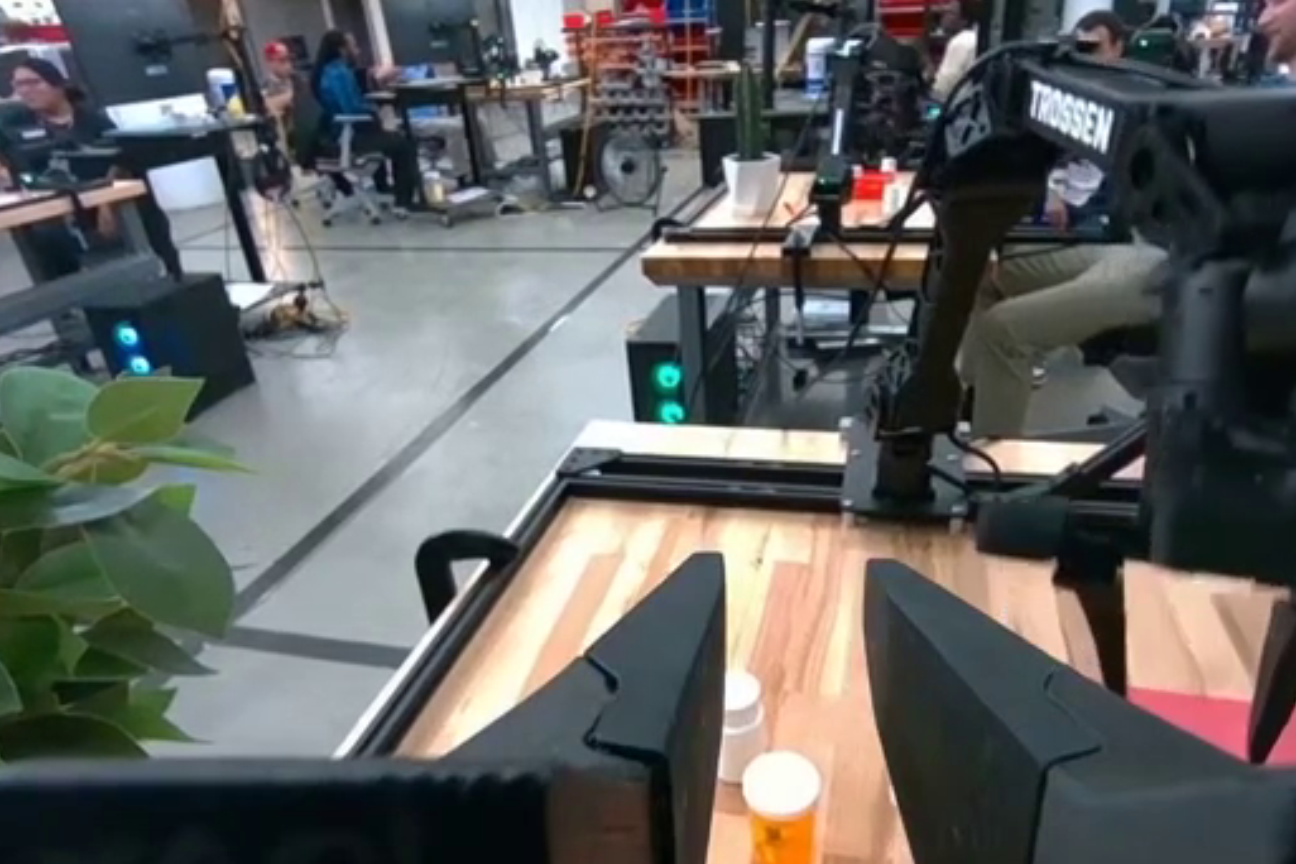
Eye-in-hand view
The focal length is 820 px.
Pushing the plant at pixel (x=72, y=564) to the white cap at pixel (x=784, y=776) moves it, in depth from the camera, farther
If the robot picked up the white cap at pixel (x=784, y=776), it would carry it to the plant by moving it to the left in the frame.
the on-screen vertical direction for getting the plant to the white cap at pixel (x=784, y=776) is down
